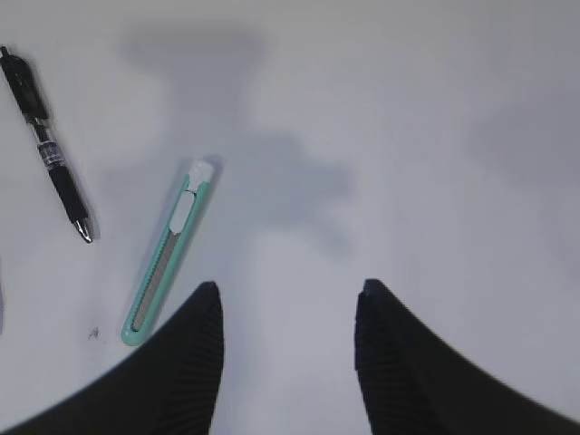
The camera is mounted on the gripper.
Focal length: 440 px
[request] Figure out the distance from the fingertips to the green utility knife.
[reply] Approximately 7.4 inches.
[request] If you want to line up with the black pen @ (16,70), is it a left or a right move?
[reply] Left.
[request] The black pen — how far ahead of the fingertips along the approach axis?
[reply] 8.5 inches in the pointing direction.
